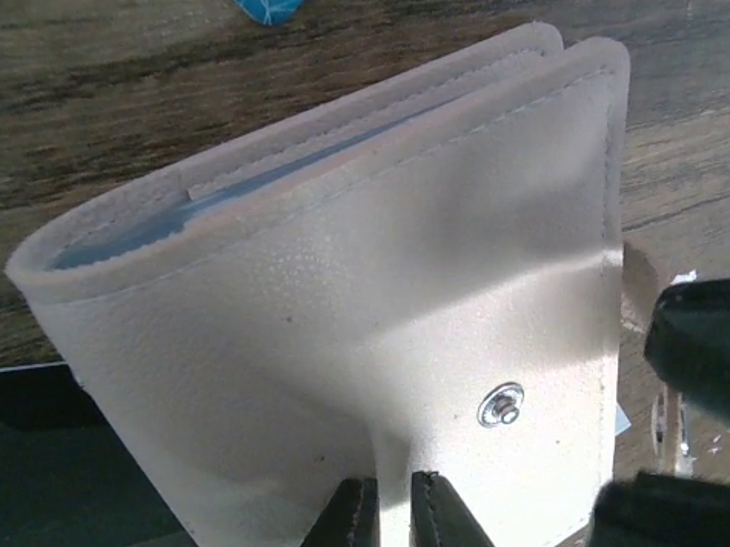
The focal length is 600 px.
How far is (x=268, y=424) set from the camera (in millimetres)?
77

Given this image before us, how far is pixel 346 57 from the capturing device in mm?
77

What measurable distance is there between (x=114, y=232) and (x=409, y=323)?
0.037 metres

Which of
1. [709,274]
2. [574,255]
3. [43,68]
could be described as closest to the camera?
[43,68]

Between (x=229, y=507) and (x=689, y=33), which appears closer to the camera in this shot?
(x=229, y=507)

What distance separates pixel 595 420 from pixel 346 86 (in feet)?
0.247

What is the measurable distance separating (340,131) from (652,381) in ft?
0.401

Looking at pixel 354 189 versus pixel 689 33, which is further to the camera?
pixel 689 33

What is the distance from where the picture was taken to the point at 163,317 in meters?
0.064

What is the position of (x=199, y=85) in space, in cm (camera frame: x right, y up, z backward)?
(-1.9, 2.1, -7.0)

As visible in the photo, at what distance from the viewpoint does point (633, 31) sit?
98 mm

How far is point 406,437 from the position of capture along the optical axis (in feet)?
0.295

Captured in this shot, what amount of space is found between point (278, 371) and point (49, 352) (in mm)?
29

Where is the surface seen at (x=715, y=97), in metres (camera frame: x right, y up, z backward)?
(0.069, 0.035, -0.115)

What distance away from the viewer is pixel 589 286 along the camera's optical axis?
9.4 cm

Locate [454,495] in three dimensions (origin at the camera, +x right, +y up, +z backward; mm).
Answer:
(12, -31, -81)

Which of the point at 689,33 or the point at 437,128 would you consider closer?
the point at 437,128

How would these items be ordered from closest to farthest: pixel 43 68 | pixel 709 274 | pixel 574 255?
1. pixel 43 68
2. pixel 574 255
3. pixel 709 274

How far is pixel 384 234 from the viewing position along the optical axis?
0.072 meters

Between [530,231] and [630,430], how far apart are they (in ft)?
0.353

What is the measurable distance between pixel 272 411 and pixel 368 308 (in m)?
0.018

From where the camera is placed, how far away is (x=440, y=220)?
0.075 m

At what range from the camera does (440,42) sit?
8.2 cm
